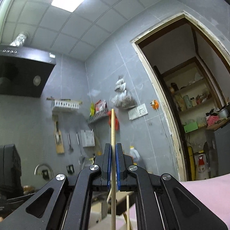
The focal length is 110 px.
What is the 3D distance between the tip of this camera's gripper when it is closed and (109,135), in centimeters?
95.9

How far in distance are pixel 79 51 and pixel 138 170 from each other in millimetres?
1616

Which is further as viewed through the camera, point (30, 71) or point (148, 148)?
point (148, 148)

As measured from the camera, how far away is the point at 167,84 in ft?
6.392

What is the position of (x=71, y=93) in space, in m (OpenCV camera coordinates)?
(-0.486, -0.242, 1.126)

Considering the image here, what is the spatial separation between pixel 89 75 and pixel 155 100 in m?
0.954

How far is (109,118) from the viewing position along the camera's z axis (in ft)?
3.560

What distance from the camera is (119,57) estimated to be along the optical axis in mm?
1052

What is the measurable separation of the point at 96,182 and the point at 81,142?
1.011 metres

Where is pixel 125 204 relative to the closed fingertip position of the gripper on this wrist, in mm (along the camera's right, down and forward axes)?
(59, 401, 271)

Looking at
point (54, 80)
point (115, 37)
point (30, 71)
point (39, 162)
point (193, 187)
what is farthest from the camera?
point (115, 37)

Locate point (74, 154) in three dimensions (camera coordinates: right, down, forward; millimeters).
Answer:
(-365, 363, 900)

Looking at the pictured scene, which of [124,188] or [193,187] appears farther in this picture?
[193,187]

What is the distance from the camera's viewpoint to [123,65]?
3.306 feet

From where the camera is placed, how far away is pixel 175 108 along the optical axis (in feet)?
5.265

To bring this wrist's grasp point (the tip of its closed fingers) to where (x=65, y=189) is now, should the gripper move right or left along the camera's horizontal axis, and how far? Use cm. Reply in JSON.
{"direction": "left", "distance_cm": 3.0}

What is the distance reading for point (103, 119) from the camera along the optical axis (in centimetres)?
113.5

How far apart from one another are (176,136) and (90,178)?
77.1 centimetres

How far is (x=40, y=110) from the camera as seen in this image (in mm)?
803

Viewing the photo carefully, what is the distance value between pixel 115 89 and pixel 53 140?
0.696m

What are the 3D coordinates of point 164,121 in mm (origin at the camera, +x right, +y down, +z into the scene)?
(364, 45, 737)

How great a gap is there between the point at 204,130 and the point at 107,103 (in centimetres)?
172.8

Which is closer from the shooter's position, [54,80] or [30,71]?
[30,71]

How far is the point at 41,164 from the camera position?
20.43 inches

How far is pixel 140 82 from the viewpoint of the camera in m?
0.884

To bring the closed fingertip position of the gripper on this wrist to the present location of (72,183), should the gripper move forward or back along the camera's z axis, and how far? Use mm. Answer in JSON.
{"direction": "back", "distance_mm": 67}

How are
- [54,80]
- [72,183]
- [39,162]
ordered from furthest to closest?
[54,80]
[39,162]
[72,183]
